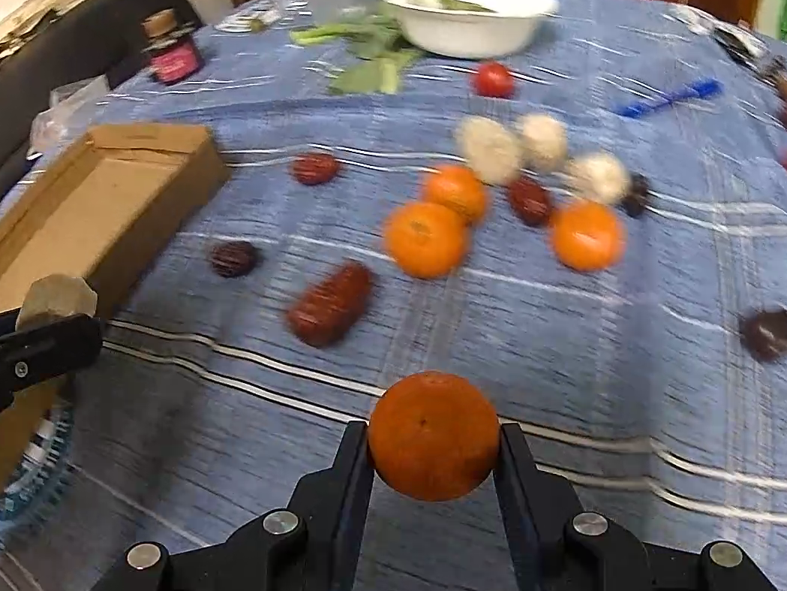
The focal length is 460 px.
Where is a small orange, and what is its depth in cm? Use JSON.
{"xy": [434, 428], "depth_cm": 10.4}
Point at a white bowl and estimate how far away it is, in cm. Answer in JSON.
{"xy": [475, 35], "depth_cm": 31.8}
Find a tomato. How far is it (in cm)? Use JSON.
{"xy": [492, 79], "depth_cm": 29.6}
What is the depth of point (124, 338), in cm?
21.8
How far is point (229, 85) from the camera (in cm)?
39.0
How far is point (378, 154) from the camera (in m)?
0.280
